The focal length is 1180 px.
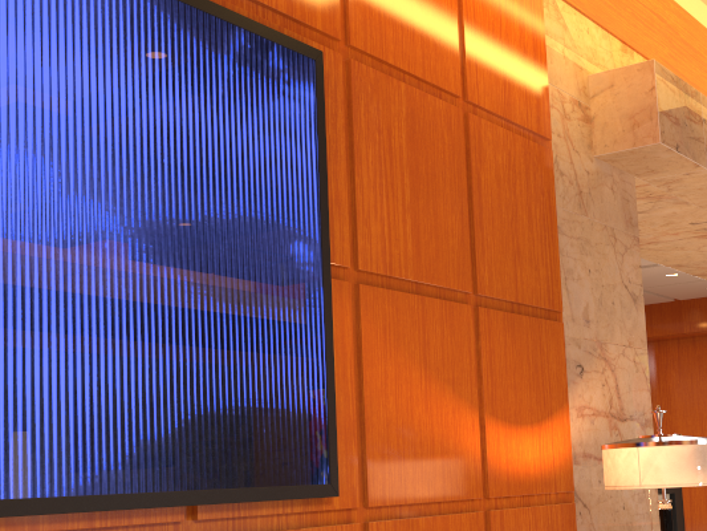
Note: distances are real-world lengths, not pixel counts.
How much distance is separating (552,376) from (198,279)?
2244 millimetres

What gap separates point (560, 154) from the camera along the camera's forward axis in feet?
18.2

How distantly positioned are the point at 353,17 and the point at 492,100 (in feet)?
3.22

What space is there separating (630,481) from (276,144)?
1833mm

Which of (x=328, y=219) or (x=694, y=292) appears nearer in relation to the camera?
(x=328, y=219)

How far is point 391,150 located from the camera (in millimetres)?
4287

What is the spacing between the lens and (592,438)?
17.8 feet

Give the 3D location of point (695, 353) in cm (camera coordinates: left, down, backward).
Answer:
(-397, 102, -1340)

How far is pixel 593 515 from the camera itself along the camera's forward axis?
532cm

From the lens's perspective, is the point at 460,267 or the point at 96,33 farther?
the point at 460,267

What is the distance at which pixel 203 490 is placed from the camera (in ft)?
10.5

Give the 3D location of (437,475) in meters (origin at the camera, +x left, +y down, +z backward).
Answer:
(-0.30, 0.76, -4.23)

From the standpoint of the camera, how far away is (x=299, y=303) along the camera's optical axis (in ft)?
12.0

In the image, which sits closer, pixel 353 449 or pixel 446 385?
pixel 353 449

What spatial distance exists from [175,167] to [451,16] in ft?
6.18

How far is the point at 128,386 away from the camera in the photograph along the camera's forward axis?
3035mm

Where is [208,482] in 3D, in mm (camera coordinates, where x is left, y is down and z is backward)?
(393, 592, -3217)

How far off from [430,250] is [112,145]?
160 centimetres

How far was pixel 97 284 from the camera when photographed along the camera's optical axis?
300 cm

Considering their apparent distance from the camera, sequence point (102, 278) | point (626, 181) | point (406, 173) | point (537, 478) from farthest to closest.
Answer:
point (626, 181) > point (537, 478) > point (406, 173) > point (102, 278)

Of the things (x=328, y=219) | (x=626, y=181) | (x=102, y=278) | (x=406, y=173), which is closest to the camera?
(x=102, y=278)

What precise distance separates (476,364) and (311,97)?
1.35m

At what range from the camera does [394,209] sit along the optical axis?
167 inches
